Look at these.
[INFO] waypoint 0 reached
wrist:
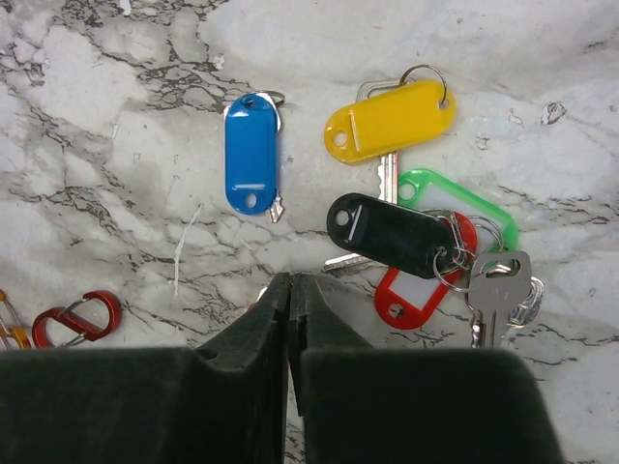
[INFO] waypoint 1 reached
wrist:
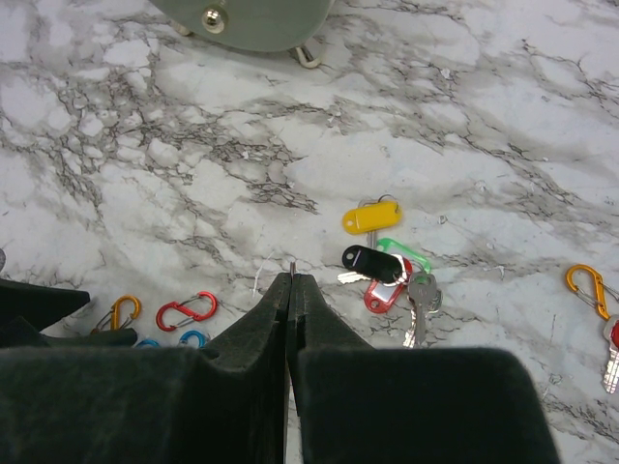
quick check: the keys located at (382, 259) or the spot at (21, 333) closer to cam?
The spot at (21, 333)
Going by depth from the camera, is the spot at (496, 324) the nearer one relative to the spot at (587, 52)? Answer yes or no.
Yes
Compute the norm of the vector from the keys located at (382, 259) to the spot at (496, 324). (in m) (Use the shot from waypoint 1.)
0.095 m
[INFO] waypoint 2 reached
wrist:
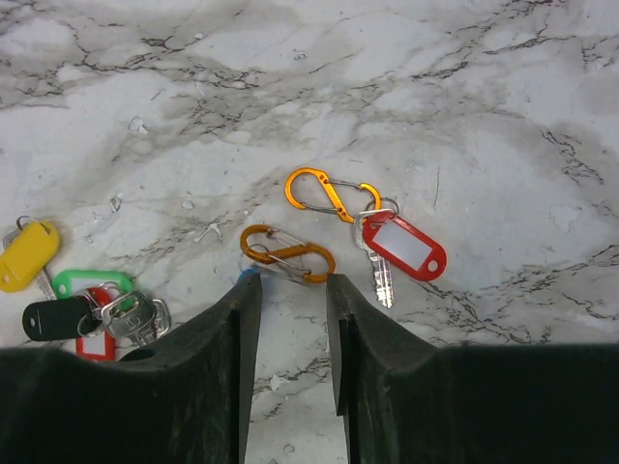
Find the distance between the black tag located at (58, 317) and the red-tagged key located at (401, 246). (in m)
0.188 m
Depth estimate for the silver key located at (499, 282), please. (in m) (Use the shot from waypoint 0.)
0.129 m
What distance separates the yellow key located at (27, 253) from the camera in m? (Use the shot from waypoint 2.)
0.208 m
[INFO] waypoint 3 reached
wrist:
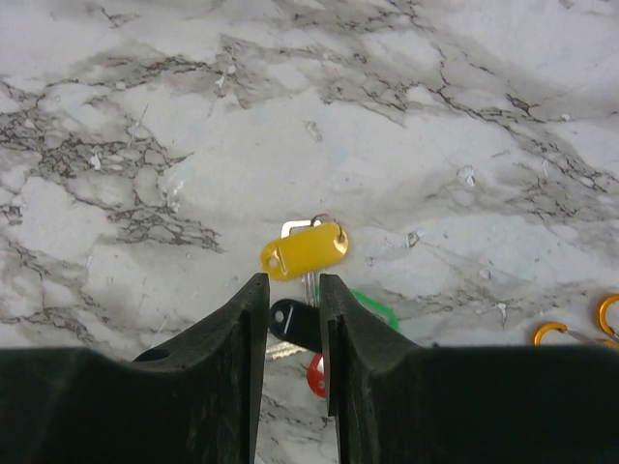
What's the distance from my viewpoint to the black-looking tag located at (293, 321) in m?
0.199 m
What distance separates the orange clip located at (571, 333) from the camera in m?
0.192 m
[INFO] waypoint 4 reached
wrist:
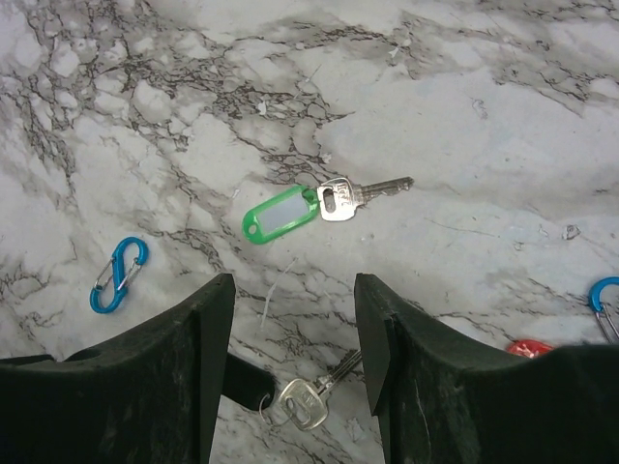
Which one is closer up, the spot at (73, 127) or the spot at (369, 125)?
The spot at (369, 125)
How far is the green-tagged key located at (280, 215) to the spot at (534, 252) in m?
0.134 m
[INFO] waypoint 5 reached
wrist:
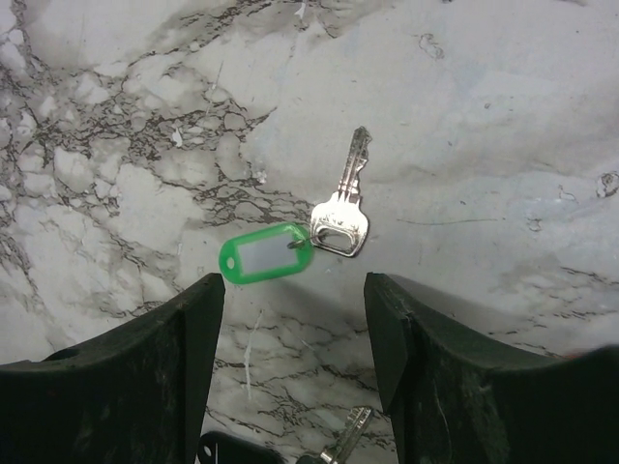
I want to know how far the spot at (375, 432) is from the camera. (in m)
0.153 m
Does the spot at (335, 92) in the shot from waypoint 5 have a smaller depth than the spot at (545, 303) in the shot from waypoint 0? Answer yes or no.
No
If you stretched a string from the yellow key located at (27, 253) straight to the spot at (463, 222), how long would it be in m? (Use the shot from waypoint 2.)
0.238 m
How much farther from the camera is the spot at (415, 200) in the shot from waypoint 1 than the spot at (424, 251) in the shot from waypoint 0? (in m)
0.186 m
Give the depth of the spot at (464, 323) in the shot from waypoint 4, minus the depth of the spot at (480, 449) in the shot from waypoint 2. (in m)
0.158 m
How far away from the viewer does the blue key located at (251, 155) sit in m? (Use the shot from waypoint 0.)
0.154 m
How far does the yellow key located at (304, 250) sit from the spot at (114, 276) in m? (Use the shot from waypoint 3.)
0.109 m
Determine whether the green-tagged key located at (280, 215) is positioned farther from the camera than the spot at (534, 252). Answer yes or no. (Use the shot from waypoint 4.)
Yes
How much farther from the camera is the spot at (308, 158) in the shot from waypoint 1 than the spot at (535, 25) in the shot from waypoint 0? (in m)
0.213 m
